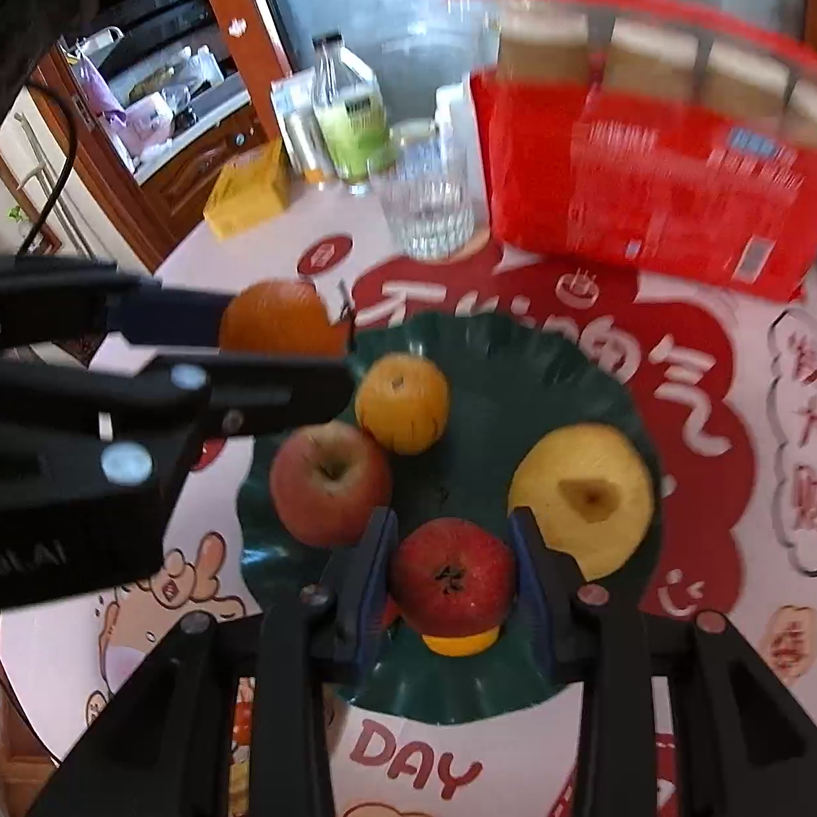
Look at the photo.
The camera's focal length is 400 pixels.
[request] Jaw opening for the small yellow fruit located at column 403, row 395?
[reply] 50 mm
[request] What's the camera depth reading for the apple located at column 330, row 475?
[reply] 184 mm
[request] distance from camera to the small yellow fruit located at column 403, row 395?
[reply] 201 mm
